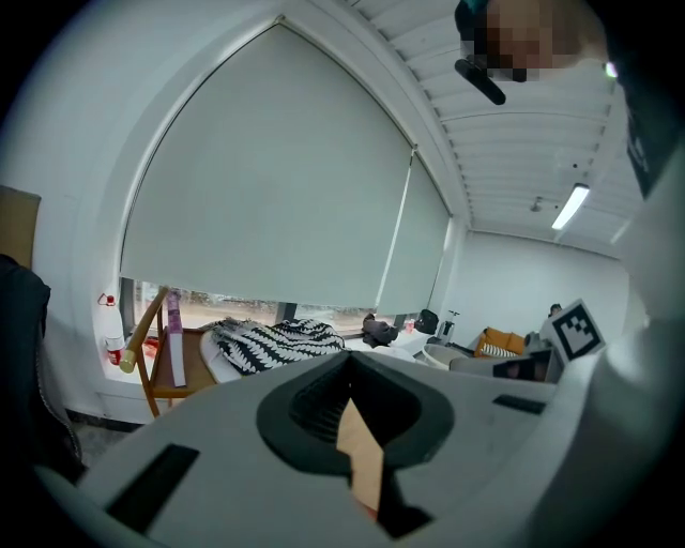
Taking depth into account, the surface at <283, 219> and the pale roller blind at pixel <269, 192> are 0.16 meters apart.
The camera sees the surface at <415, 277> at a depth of 2.05 meters.
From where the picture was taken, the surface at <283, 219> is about 0.80 meters away.
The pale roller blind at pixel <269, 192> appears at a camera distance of 0.72 meters.
